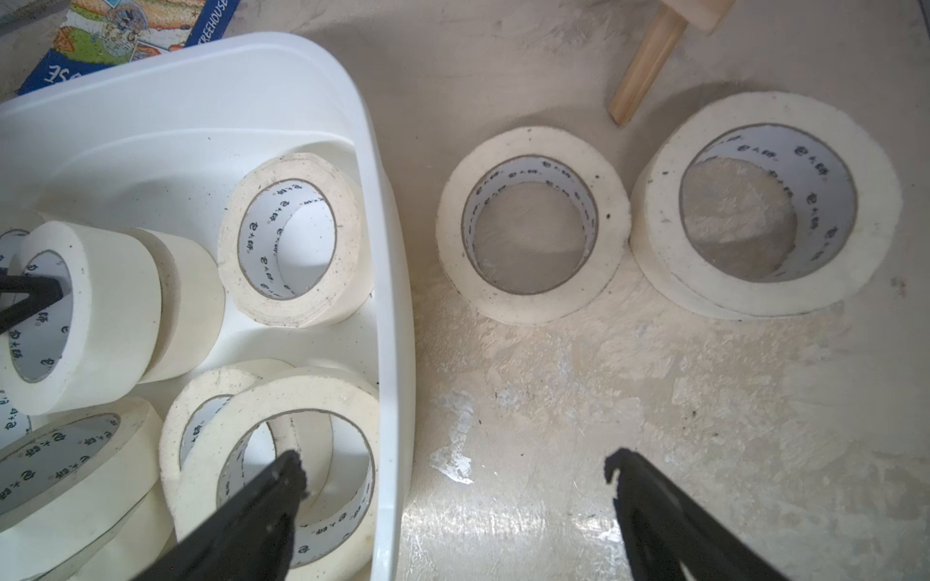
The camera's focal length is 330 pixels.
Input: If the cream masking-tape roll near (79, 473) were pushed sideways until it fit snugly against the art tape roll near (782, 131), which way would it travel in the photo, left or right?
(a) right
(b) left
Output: (a) right
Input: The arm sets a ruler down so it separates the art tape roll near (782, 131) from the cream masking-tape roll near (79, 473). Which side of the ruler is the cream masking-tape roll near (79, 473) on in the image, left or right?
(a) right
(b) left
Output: (b) left
